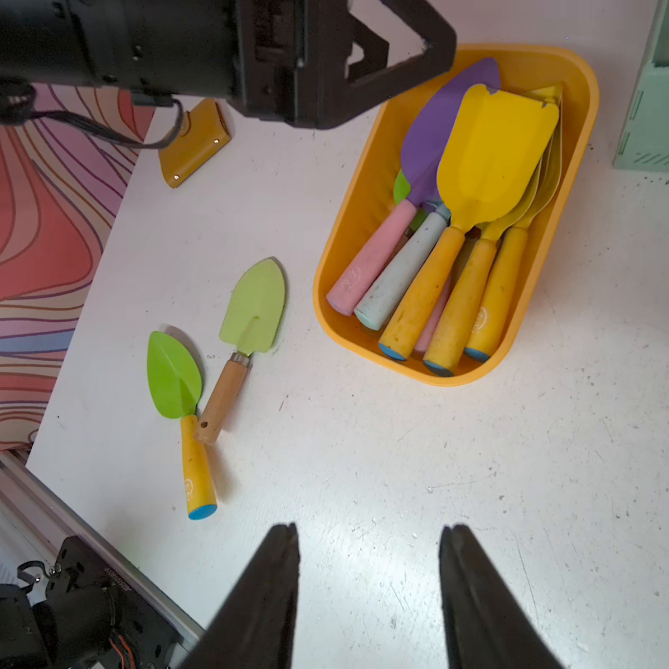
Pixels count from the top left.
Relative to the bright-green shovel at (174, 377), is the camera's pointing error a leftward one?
No.

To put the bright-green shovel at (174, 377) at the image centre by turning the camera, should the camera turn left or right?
Left.

